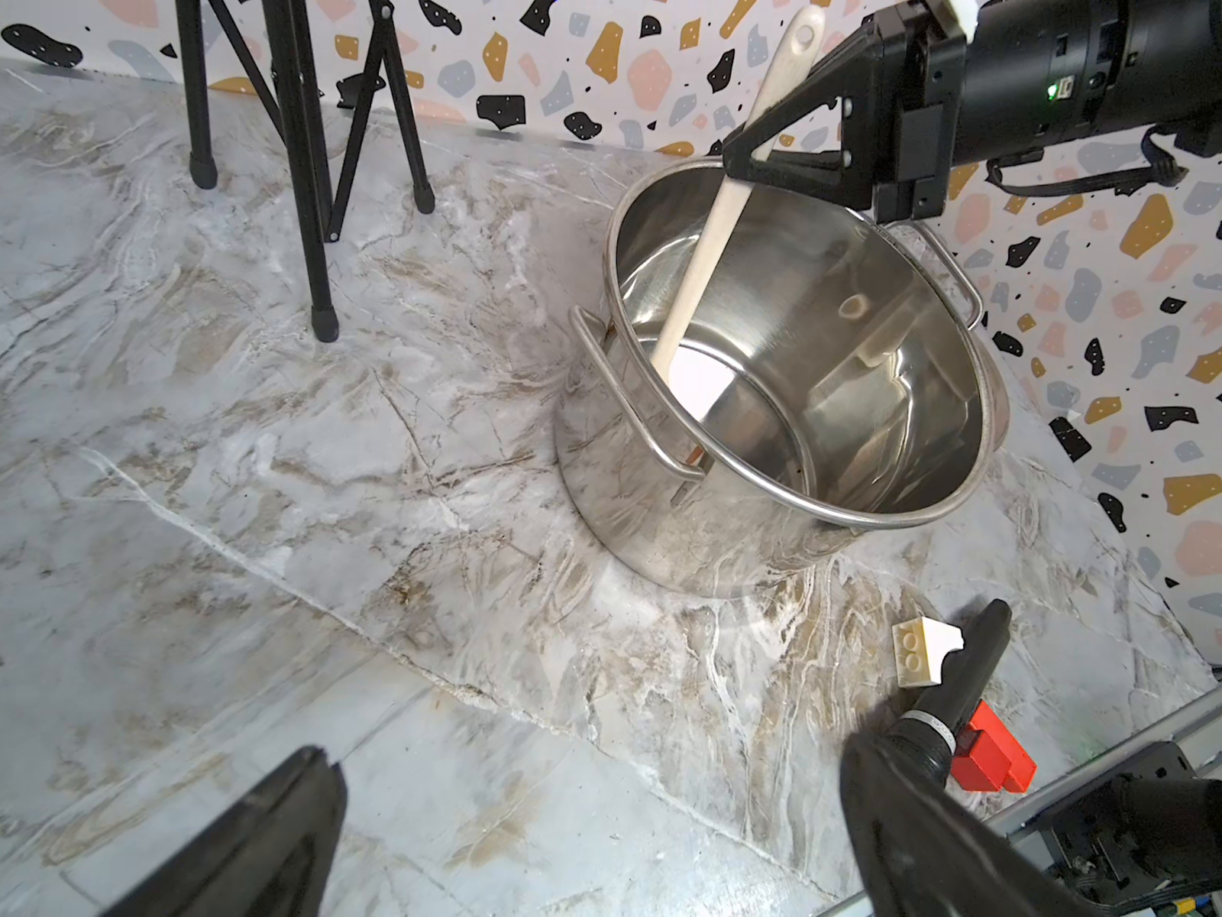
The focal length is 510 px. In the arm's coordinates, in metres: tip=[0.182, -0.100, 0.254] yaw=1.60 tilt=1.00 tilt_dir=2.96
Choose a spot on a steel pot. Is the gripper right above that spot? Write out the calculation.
Steel pot: at (817, 431)
Where the gripper would land: (465, 778)
Gap right in the image: about 0.286 m
Gap up in the image: about 0.260 m
Image right, in the arm's axes = (cos(yaw), sin(yaw)) = (cos(1.60), sin(1.60)) = (-0.029, 1.000)
Image up, in the arm's axes = (-sin(yaw), cos(yaw)) = (-1.000, -0.029)
Move = gap right * image right + gap up * image up = 0.286 * (-0.029, 1.000) + 0.260 * (-1.000, -0.029) = (-0.268, 0.278) m
New position = tip + move = (0.182, -0.100) + (-0.268, 0.278) = (-0.086, 0.178) m
Length of the move = sqrt((-0.268)^2 + 0.278^2) = 0.386 m
Lined up (within 0.02 m)? 0.386 >= 0.02, so no
